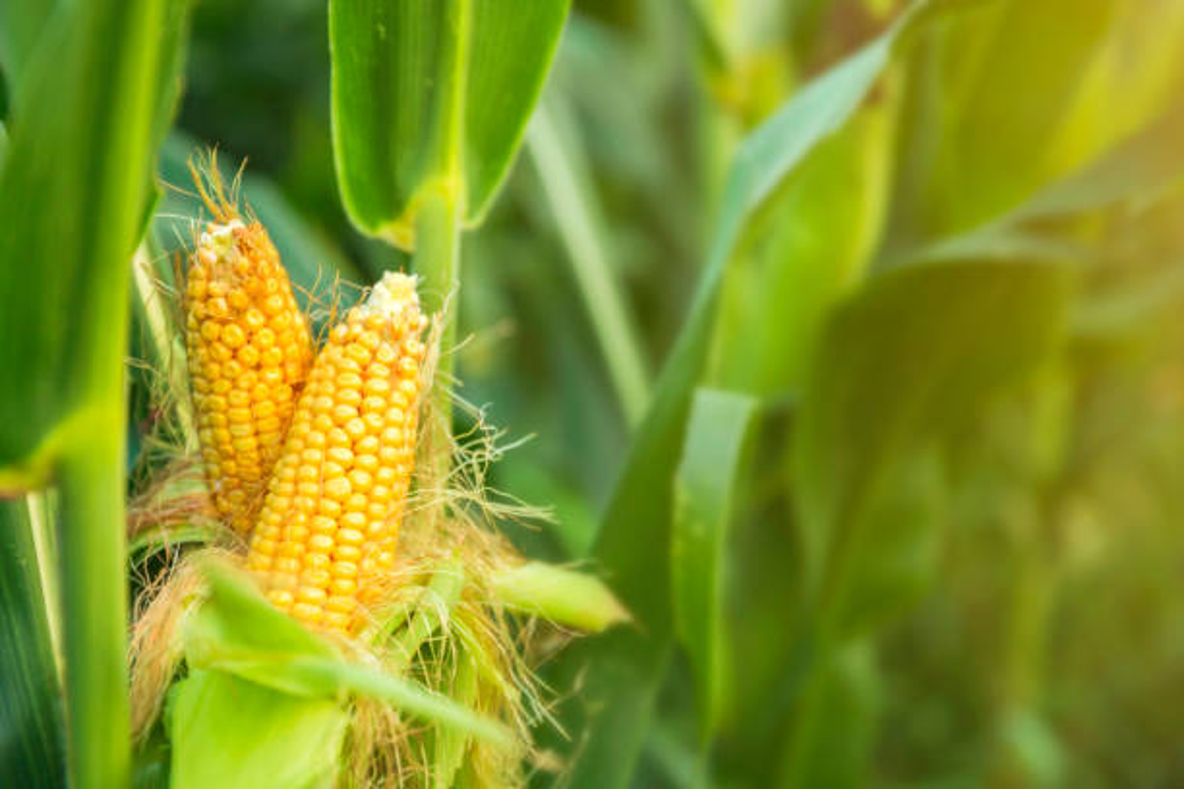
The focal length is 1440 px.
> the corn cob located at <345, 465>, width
Close to 5.0cm.
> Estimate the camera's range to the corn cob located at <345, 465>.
57.4cm, roughly.
